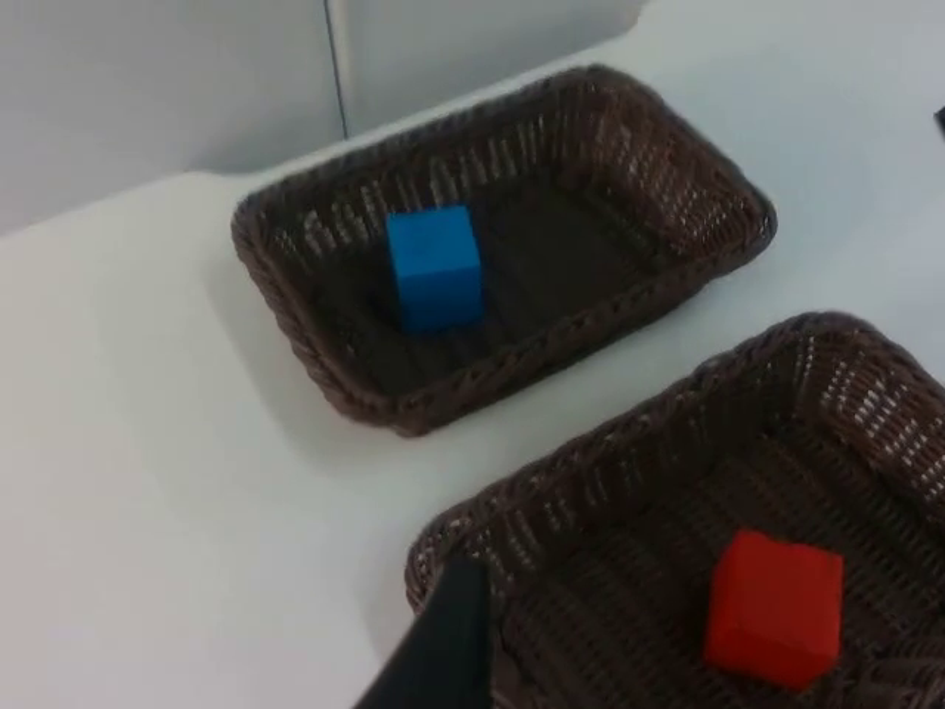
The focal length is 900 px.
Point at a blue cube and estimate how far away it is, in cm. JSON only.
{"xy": [433, 265], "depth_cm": 51.7}
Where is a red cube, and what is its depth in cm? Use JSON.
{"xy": [771, 606], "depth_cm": 40.9}
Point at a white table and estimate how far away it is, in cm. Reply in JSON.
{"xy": [164, 488], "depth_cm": 51.2}
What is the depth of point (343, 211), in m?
0.57
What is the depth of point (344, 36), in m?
0.65
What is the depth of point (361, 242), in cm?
59.3
